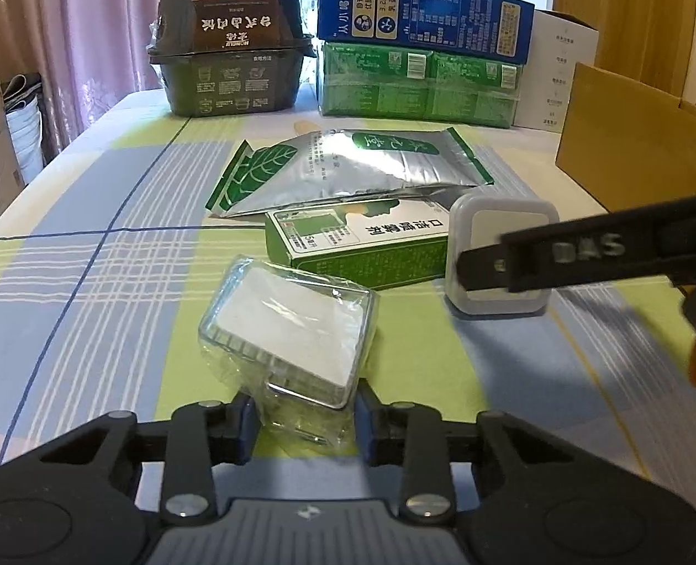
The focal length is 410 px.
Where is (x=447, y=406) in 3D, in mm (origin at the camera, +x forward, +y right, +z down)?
(176, 46, 55)

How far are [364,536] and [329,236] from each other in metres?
0.180

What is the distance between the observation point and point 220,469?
0.466ft

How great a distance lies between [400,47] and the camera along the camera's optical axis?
44.4cm

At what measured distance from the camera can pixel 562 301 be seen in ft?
0.796

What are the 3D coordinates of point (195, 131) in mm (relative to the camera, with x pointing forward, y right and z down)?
(426, -170, -174)

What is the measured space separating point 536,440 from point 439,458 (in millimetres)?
24

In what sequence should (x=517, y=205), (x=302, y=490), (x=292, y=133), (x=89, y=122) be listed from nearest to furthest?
(x=302, y=490), (x=517, y=205), (x=292, y=133), (x=89, y=122)

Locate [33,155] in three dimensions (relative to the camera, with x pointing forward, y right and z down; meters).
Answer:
(1.069, -1.073, -0.452)

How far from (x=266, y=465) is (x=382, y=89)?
45.2 centimetres

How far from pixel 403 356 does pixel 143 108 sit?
1.729 ft

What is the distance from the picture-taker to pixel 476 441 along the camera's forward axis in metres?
0.090

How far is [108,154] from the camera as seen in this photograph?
37.4cm

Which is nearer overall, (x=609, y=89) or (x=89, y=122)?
(x=609, y=89)

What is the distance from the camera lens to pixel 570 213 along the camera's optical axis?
0.343m

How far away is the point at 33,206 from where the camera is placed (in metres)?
0.287

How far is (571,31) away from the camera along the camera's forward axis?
1.476ft

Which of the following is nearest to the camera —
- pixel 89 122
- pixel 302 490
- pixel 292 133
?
pixel 302 490

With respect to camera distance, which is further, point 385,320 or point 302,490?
point 385,320

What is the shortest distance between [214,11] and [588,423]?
0.508m

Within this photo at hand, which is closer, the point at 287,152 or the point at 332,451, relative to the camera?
the point at 332,451

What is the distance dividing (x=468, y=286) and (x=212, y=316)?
112 millimetres

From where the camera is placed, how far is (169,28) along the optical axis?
38.1 centimetres
